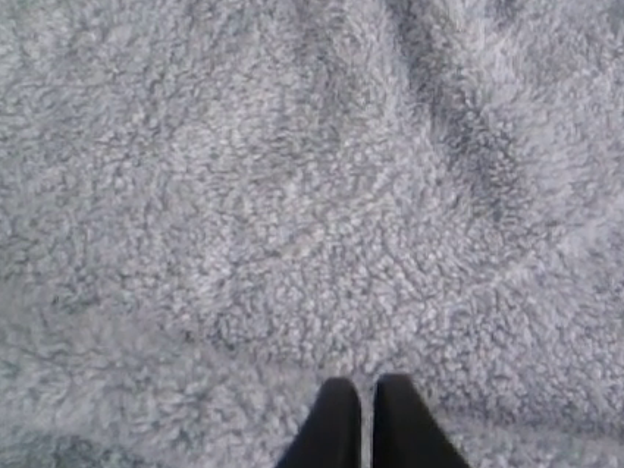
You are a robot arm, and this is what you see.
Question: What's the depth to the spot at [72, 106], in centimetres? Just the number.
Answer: 18.4

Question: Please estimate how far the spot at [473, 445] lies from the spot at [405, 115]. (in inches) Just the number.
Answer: 3.1

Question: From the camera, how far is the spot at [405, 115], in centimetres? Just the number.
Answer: 17.5

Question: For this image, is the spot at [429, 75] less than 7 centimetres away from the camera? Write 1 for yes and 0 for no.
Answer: 0

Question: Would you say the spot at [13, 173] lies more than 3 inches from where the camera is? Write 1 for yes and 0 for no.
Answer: 1

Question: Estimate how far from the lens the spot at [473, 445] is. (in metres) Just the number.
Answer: 0.159

